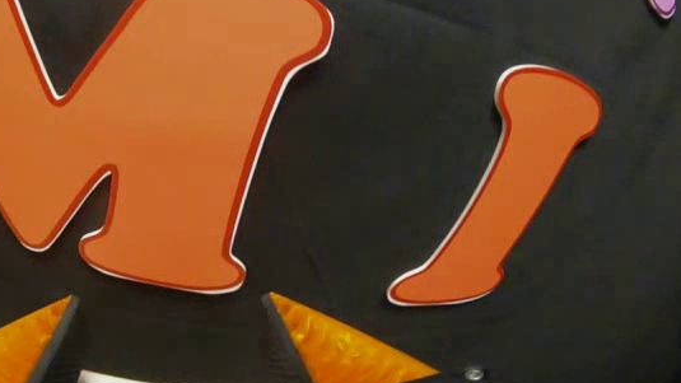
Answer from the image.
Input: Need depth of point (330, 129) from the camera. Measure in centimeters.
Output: Its depth is about 27.6 centimeters.
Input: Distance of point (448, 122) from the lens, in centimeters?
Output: It's about 30.0 centimeters away.
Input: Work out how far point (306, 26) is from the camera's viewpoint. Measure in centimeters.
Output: It's roughly 22.8 centimeters from the lens.
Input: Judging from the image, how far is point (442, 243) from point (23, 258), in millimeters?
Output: roughly 376 millimeters
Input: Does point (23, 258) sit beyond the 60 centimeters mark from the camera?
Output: no
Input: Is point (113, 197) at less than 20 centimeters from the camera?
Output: no
